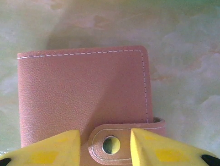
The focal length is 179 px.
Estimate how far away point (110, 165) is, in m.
0.090
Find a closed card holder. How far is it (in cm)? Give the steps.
Position in the image: (83, 91)
Edges: (20, 117), (152, 110)
Size in pixels = sqrt((152 - 20)^2 + (117 - 110)^2) = 132 px
True size ≈ 7.1 cm
Depth = focal length * true size / size in pixels = 179 * 7.1 / 132 = 9.6 cm
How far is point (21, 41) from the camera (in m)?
0.111
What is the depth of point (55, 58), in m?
0.093
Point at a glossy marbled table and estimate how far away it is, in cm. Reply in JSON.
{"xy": [192, 72], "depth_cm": 11.9}
